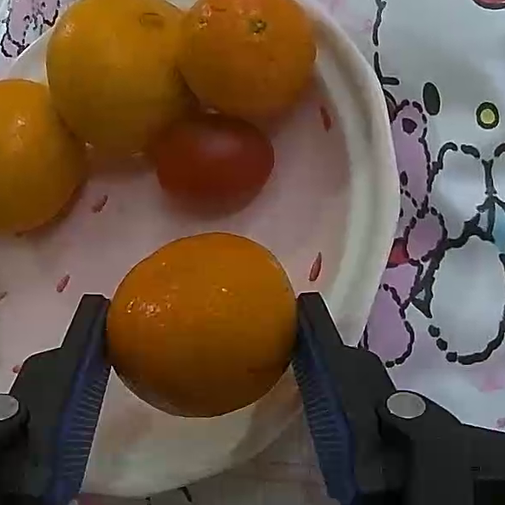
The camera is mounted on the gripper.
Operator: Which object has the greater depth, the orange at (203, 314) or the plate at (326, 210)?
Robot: The plate.
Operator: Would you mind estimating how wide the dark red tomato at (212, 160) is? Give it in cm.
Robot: Approximately 3.7 cm.
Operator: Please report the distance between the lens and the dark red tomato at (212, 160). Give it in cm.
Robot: Approximately 16.7 cm.
